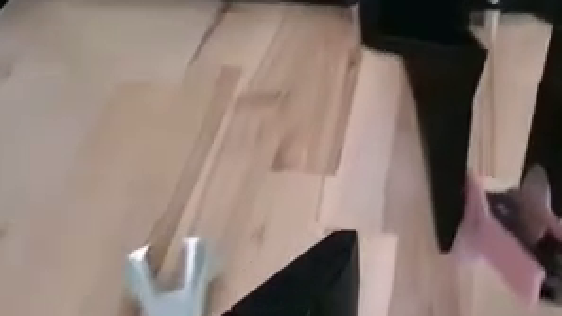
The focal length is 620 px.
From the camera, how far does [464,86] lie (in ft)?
0.50

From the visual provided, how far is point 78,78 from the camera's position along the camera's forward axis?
19.56 inches

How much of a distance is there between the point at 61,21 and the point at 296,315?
1.720 feet

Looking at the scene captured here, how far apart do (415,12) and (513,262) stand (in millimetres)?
68

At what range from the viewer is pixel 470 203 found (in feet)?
0.57

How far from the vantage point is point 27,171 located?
1.443 feet

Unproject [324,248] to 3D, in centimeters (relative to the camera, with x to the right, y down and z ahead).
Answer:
(0.7, 1.4, 9.8)

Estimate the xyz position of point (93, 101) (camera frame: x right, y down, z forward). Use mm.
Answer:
(-130, -41, 478)

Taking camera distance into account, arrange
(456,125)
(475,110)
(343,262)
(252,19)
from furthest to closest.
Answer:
(252,19), (475,110), (456,125), (343,262)

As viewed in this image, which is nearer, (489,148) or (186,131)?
(489,148)

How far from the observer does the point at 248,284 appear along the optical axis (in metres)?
0.35

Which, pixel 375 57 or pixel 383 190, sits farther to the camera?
pixel 375 57

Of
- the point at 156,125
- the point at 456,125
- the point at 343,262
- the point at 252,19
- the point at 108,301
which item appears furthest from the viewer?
the point at 252,19

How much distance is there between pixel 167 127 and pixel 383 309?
204 mm

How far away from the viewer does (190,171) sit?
41.6 cm

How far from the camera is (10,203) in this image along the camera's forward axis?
423 mm

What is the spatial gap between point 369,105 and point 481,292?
16.2cm

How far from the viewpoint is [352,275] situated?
95mm

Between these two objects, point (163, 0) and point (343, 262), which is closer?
point (343, 262)

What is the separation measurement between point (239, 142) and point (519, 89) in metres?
0.20

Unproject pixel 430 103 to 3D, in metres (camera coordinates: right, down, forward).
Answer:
(0.040, -0.015, 0.158)

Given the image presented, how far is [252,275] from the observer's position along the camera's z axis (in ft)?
1.17

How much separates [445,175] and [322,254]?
85 millimetres
